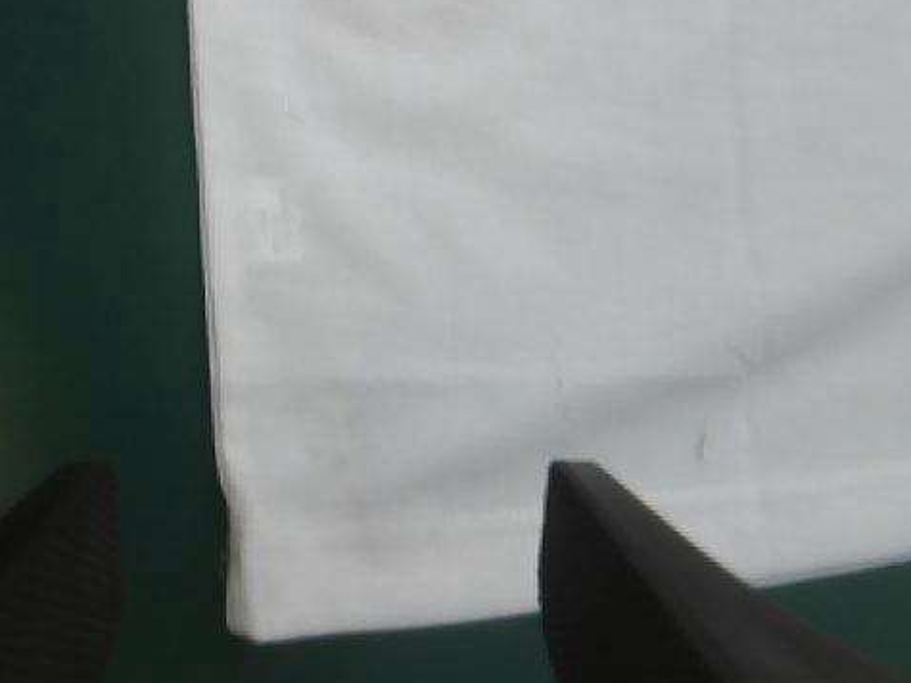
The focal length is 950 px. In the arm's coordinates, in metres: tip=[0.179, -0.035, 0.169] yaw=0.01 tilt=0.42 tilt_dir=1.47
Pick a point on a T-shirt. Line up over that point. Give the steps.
T-shirt: pixel (547, 211)
Where the gripper would land: (313, 438)
Offset right in the image ≈ 0.057 m
Offset up in the image ≈ 0.051 m
Image right, in the arm's axes = (cos(yaw), sin(yaw)) = (cos(0.01), sin(0.01)) = (1.000, 0.010)
Image up, in the arm's axes = (-sin(yaw), cos(yaw)) = (-0.010, 1.000)
Move = offset right · image right + offset up · image up = 0.057 · (1.000, 0.010) + 0.051 · (-0.010, 1.000) = (0.056, 0.052) m
Target = tip + move = (0.179, -0.035) + (0.056, 0.052) = (0.235, 0.017) m
Length of the move = √(0.056² + 0.052²) = 0.076 m
Lined up to begin with (within 0.02 m)? 0.076 ≥ 0.02, so no
